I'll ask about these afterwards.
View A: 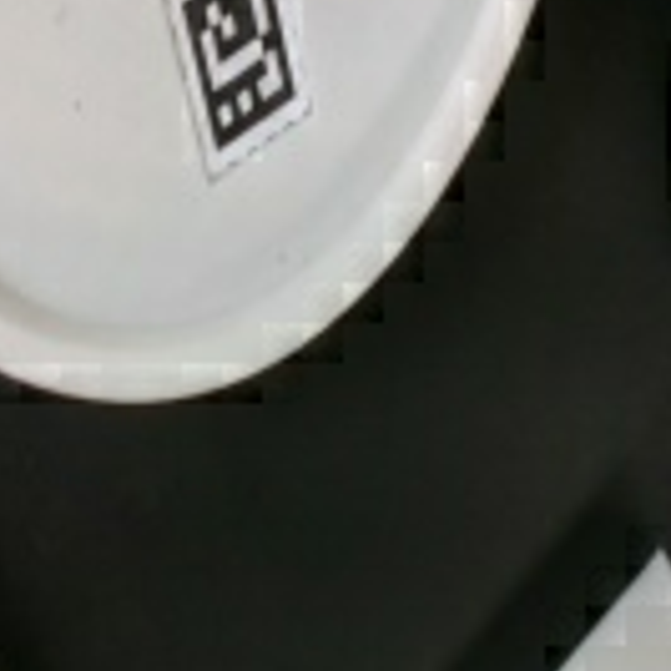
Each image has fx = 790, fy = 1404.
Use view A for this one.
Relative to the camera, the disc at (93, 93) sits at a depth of 7.2 inches.
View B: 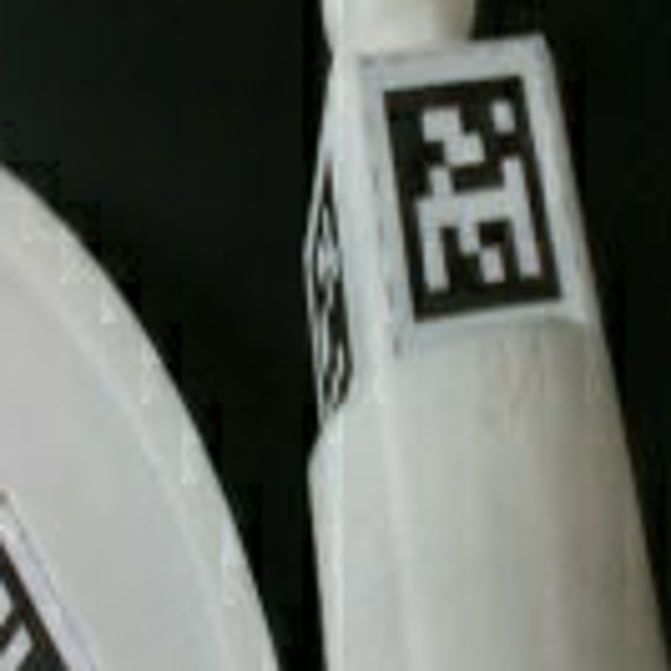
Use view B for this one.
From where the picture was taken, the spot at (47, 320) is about 5.3 inches away.
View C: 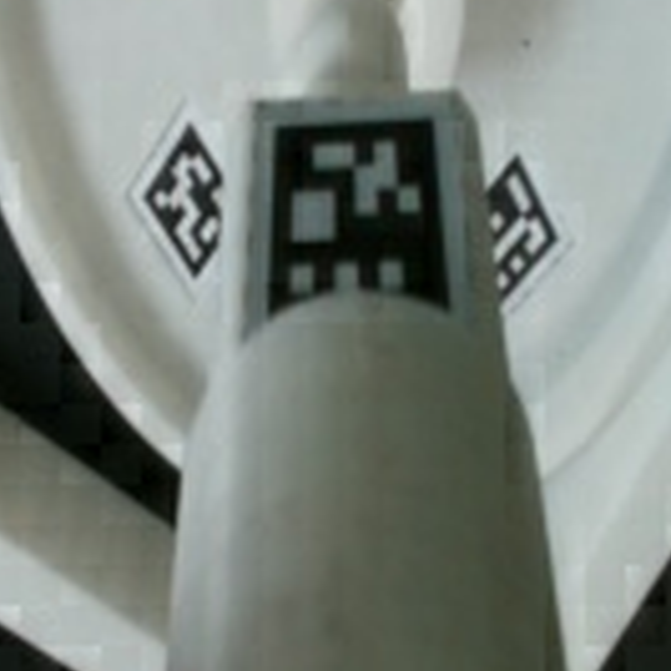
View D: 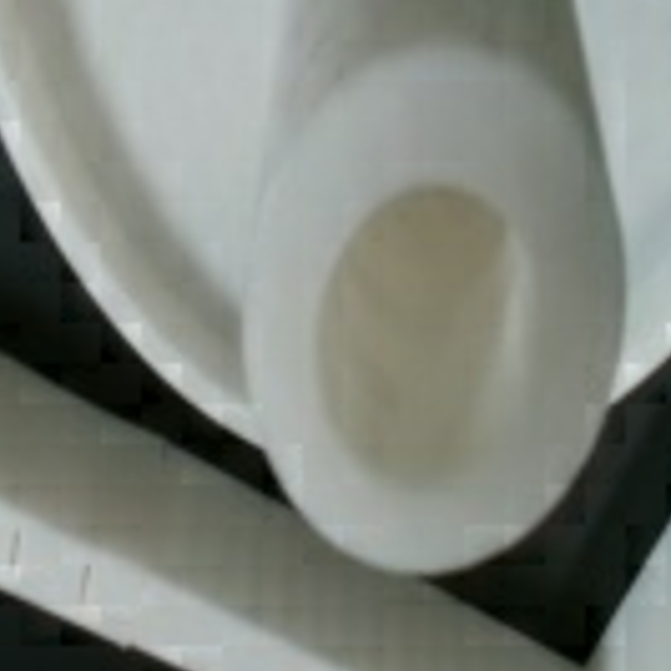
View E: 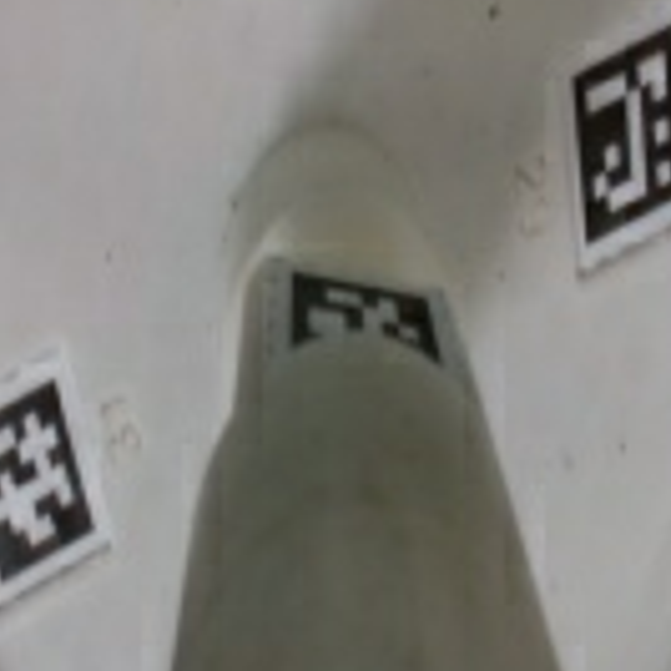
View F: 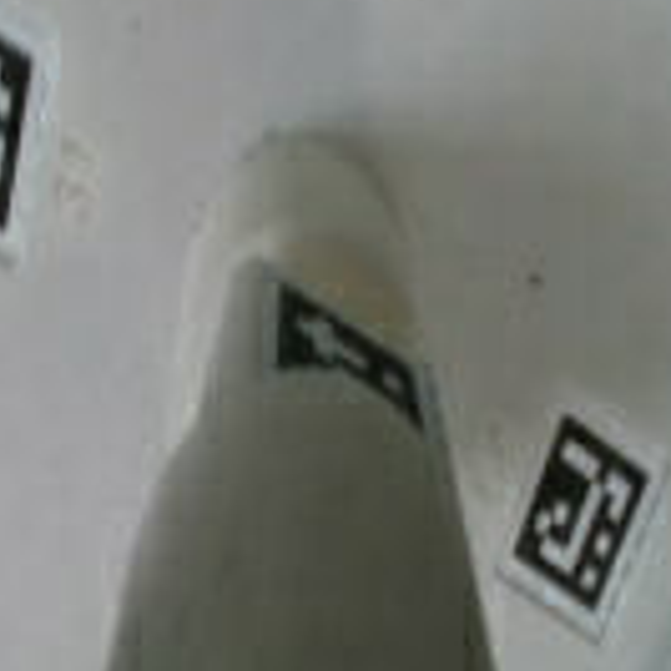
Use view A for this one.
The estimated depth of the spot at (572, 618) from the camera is 8.3 inches.
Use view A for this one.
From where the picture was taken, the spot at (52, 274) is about 7.4 inches away.
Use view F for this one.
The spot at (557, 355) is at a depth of 6.2 inches.
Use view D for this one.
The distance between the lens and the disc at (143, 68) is 7.6 inches.
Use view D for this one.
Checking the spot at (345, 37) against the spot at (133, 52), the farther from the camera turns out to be the spot at (133, 52).
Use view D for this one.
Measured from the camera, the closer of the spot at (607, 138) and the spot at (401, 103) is the spot at (401, 103).
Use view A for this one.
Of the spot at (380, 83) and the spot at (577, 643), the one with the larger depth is the spot at (577, 643).
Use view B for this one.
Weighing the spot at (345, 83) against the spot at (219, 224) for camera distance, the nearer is the spot at (345, 83).
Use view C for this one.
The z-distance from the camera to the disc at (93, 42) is 8.3 inches.
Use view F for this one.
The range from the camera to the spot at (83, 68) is 5.4 inches.
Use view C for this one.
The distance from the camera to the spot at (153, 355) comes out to 9.3 inches.
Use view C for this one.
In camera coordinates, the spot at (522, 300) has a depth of 9.3 inches.
